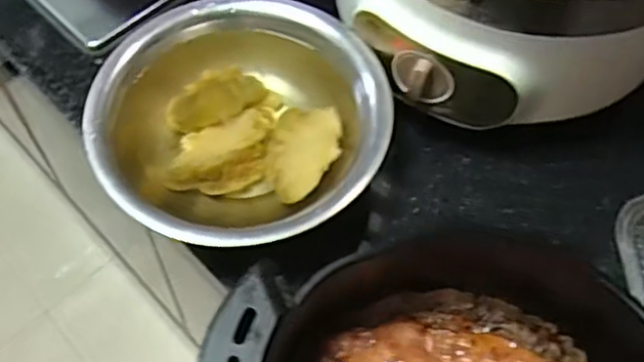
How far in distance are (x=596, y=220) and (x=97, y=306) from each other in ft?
3.274

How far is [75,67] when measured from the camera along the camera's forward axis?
23.44 inches

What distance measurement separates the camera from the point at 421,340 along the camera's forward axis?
0.452 meters

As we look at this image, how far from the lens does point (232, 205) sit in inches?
20.40

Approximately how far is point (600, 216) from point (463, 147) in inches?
4.62

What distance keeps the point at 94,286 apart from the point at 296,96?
878mm

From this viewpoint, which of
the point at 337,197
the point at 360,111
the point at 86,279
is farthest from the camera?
the point at 86,279

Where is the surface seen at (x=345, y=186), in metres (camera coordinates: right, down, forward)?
(0.016, 0.004, 0.479)

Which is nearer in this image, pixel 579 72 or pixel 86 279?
pixel 579 72

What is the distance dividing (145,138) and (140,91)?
0.038m

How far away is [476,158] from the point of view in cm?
57.7

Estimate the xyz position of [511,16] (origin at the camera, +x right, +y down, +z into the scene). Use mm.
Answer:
(134, -117, 492)

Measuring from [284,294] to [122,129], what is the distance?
0.222 metres

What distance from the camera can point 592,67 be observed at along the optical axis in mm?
518

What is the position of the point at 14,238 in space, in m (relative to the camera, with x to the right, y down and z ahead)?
(-0.643, 0.120, 1.340)

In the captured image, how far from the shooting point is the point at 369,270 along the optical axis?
502 millimetres

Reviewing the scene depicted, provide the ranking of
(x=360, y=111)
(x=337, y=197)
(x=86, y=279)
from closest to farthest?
1. (x=337, y=197)
2. (x=360, y=111)
3. (x=86, y=279)

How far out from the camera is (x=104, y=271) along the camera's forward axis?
129.0cm

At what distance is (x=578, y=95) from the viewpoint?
0.533 metres

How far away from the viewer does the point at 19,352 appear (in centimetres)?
122.9

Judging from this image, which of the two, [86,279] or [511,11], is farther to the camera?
[86,279]

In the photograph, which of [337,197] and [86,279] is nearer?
[337,197]

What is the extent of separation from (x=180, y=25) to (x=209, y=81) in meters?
0.054
